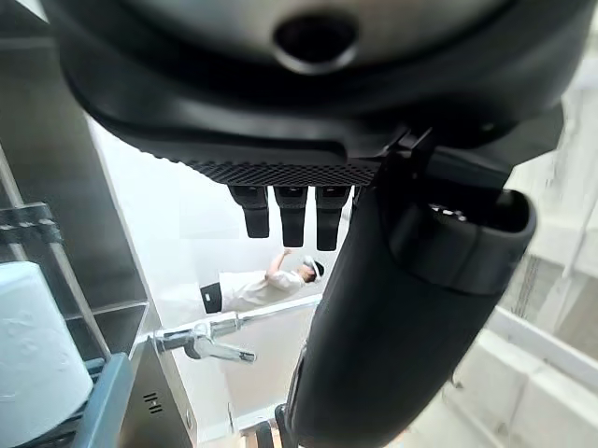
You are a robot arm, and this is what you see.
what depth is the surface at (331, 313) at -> 8.3 centimetres
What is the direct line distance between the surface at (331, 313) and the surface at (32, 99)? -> 44.7 centimetres
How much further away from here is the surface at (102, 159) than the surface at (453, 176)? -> 30.8 centimetres
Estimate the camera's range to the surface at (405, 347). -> 7.2 centimetres
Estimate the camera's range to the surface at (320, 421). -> 8.7 centimetres
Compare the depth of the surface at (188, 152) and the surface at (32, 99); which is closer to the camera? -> the surface at (188, 152)
